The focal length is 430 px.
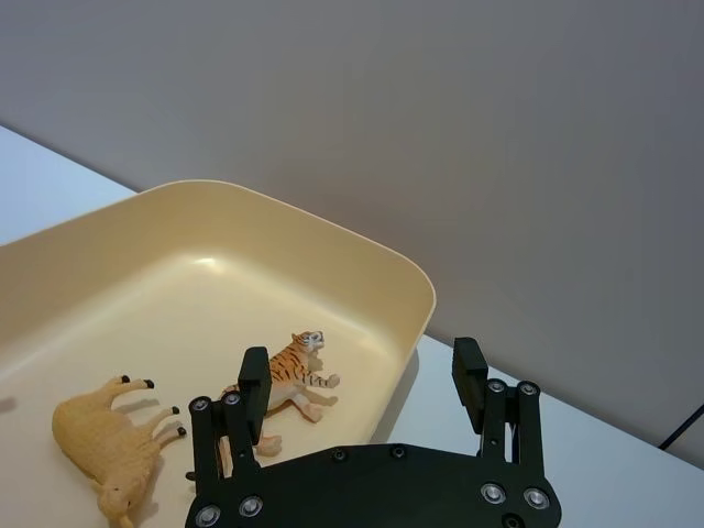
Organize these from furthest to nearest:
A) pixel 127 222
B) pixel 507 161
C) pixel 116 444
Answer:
pixel 127 222, pixel 507 161, pixel 116 444

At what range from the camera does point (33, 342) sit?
11.58 inches

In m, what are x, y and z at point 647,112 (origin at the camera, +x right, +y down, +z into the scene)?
(0.176, -0.091, 0.257)

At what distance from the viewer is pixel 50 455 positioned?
24.9cm

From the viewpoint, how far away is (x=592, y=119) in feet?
0.885

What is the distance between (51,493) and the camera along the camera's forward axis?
235 millimetres

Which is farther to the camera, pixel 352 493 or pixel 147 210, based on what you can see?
pixel 147 210

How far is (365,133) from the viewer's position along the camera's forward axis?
338 millimetres

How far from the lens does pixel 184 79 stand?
1.271ft

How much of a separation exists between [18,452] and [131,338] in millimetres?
96

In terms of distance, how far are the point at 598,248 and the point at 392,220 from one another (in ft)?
0.512

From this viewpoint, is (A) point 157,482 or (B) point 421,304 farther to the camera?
(B) point 421,304

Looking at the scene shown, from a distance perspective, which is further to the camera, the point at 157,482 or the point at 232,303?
the point at 232,303

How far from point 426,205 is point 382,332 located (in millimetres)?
112

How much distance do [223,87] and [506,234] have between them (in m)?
0.268

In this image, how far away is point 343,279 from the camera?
14.33 inches

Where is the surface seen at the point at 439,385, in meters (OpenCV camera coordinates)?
(0.067, 0.097, 0.342)

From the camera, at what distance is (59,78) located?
45.2 cm

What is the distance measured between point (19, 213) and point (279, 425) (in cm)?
33.6

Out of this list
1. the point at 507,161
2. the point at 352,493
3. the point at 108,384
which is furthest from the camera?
the point at 507,161

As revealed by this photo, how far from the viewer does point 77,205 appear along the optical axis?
1.441 ft

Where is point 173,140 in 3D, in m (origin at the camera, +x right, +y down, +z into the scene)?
(-0.180, -0.123, 0.427)

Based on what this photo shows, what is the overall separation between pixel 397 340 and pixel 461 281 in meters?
0.073
